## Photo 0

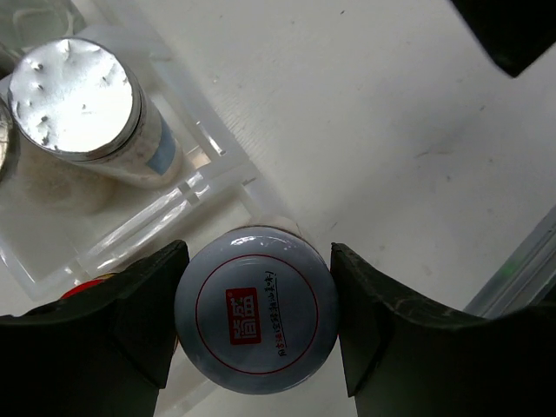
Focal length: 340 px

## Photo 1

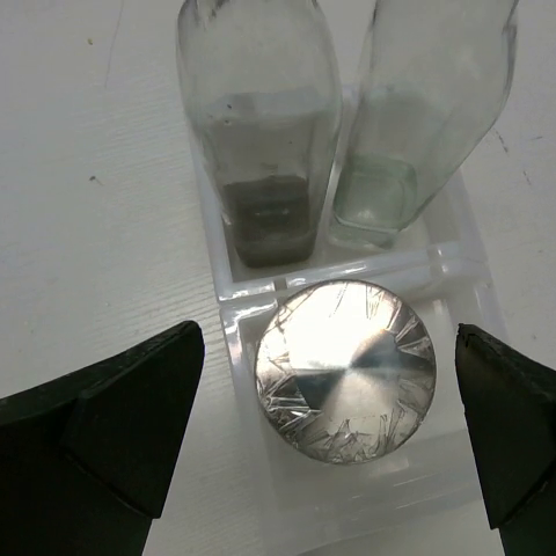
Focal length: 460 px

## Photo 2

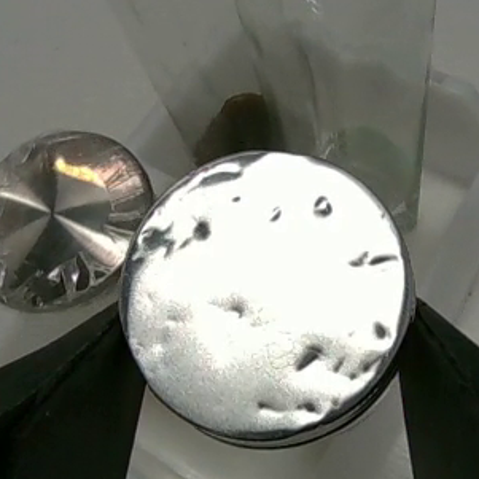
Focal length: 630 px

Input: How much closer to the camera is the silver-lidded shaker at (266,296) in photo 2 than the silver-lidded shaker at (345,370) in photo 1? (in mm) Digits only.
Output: 53
